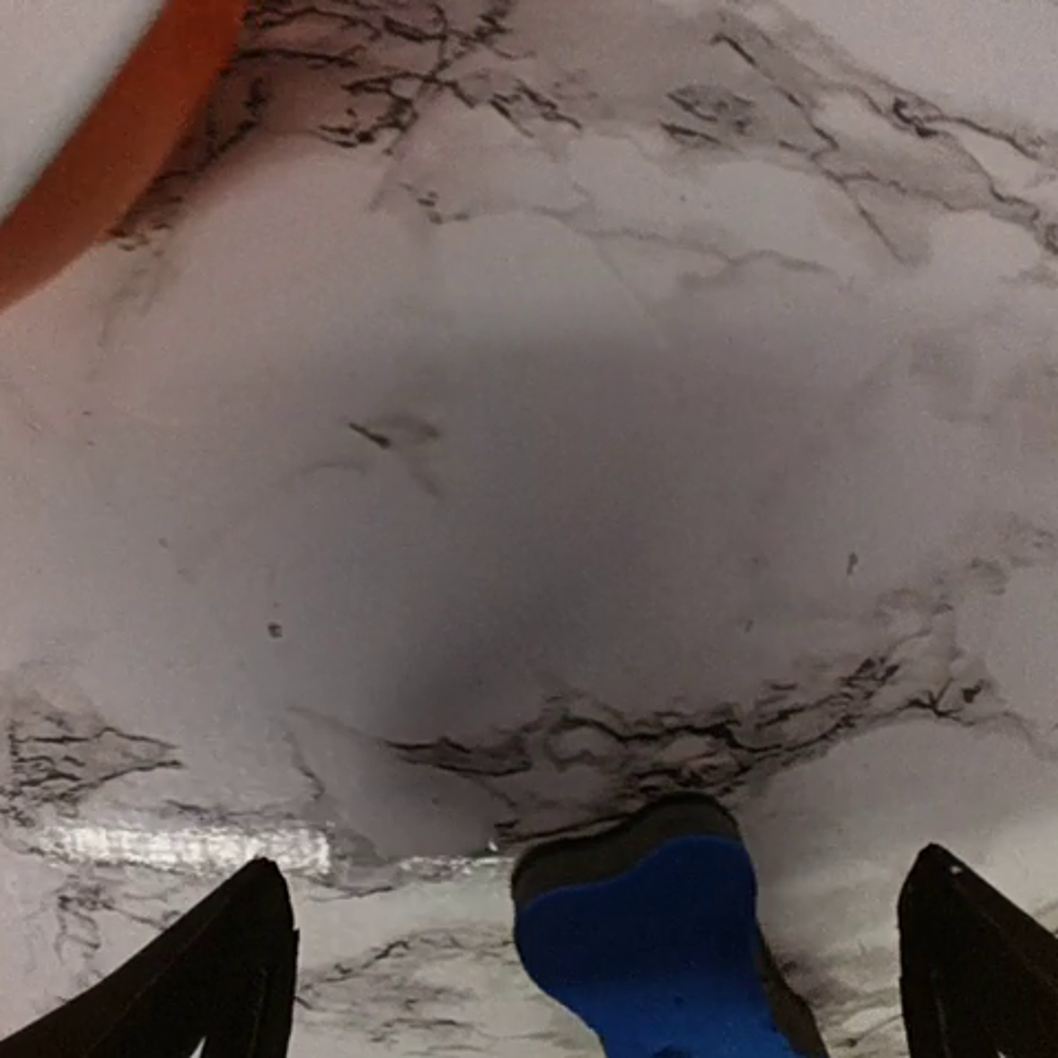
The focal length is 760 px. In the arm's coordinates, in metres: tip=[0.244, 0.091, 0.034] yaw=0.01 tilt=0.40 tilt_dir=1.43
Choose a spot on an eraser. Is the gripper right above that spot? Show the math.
Eraser: pixel (657, 944)
Going straight down, the gripper lands at: (595, 884)
Offset right in the image: about 0.009 m
Offset up in the image: about -0.010 m
Image right, in the arm's axes = (cos(yaw), sin(yaw)) = (cos(0.01), sin(0.01)) = (1.000, 0.010)
Image up, in the arm's axes = (-sin(yaw), cos(yaw)) = (-0.010, 1.000)
Move = offset right * image right + offset up * image up = 0.009 * (1.000, 0.010) + (-0.010) * (-0.010, 1.000) = (0.009, -0.010) m
Target = tip + move = (0.244, 0.091) + (0.009, -0.010) = (0.253, 0.081) m
Distance to move = sqrt(0.009^2 + (-0.010)^2) = 0.013 m
Lined up (within 0.02 m)? 0.013 < 0.02, so yes
